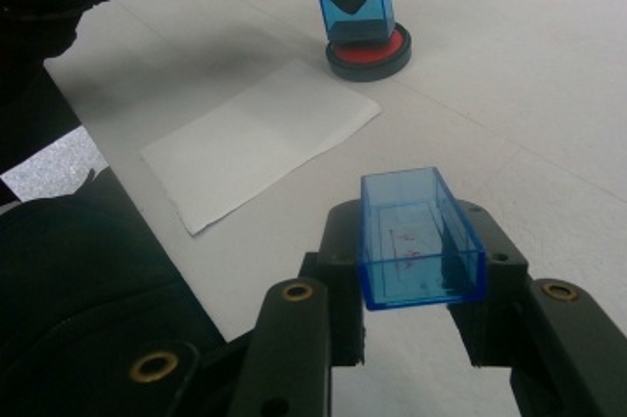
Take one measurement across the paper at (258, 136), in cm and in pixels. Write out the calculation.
Actual size ≈ 14.9 cm
Opposite edges: (167, 192), (341, 85)
Size in the image = √((341 - 167)² + (192 - 85)²) = 204 px
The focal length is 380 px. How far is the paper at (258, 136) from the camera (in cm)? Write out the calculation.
Depth = focal length × actual size / size in the image = 380 × 14.9 / 204 = 27.8 cm
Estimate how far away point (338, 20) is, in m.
0.28
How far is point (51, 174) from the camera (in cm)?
130.9
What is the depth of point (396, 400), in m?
0.17
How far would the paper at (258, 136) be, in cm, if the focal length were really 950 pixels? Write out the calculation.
Depth = focal length × actual size / size in the image = 950 × 14.9 / 204 = 69.4 cm
